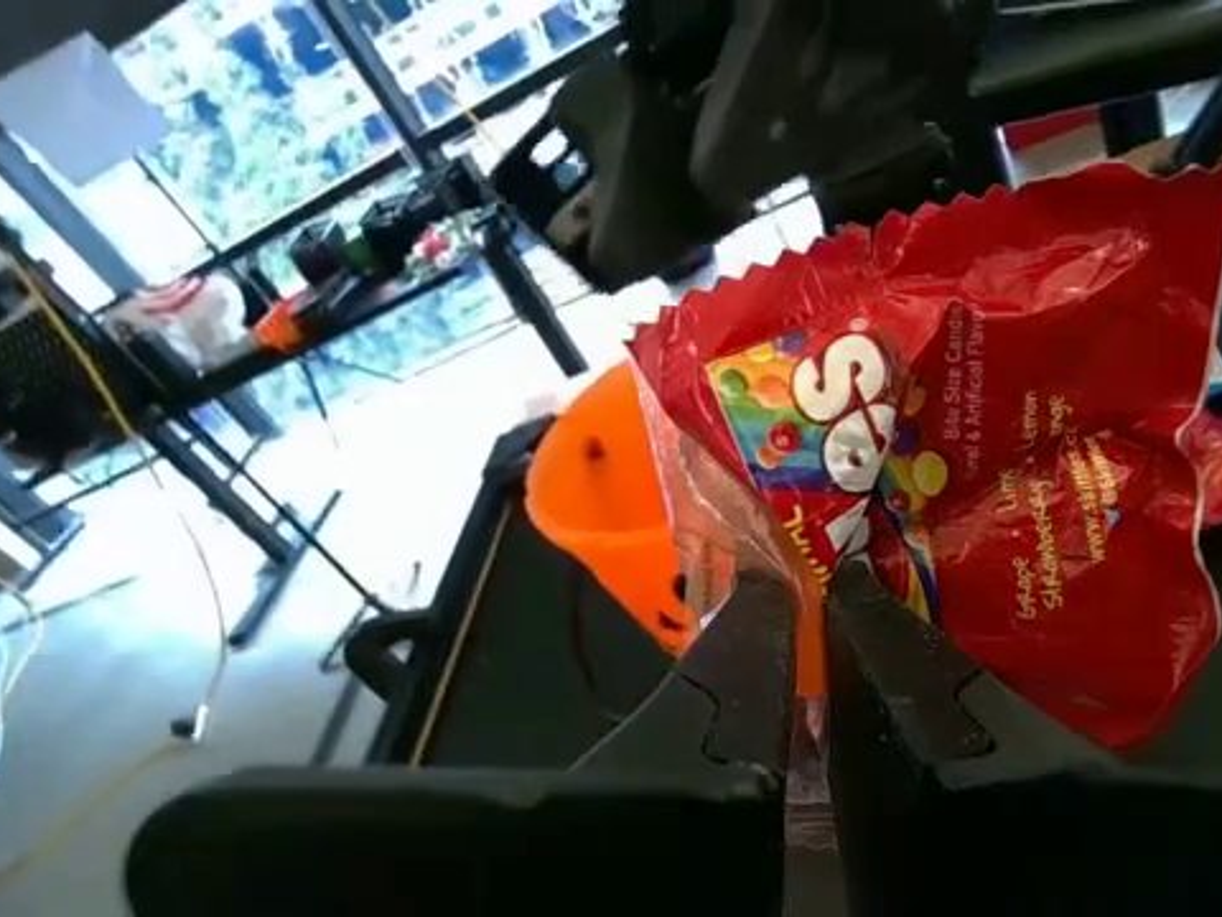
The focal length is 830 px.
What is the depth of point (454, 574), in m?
0.603
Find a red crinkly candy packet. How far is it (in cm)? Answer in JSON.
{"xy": [938, 380], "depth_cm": 10.6}
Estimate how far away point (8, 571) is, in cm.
389.8
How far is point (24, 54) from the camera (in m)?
2.963
